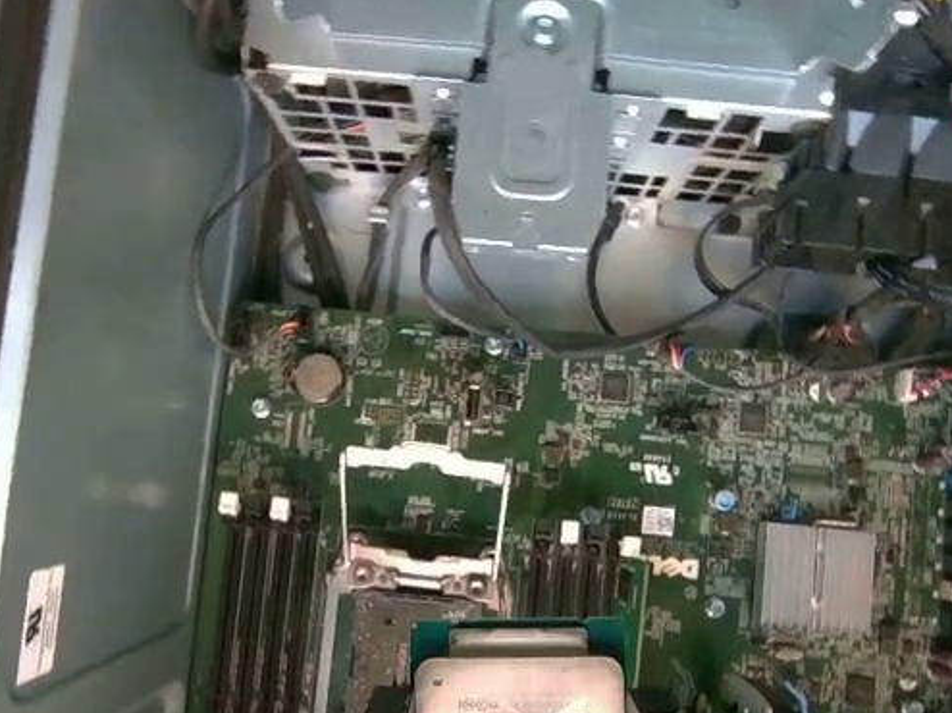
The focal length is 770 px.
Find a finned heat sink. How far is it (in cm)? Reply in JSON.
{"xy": [814, 580], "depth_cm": 30.2}
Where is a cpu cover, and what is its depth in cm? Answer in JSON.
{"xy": [424, 571], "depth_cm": 30.5}
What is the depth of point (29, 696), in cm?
20.5
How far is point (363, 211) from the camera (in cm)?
34.5
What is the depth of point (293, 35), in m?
0.249
